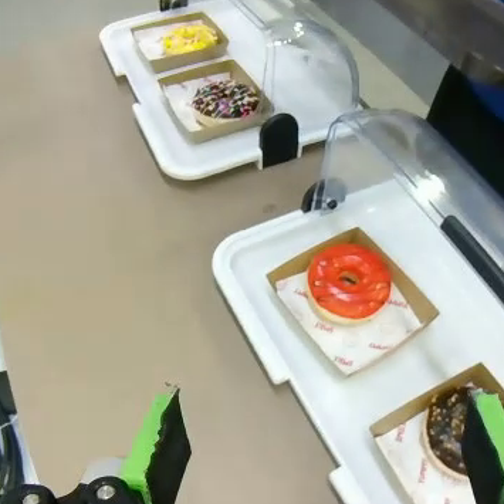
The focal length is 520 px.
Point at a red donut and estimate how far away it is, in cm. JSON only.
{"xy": [349, 280], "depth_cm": 55.7}
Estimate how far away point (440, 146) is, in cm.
47.3
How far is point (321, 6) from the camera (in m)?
2.76
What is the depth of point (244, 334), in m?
0.53
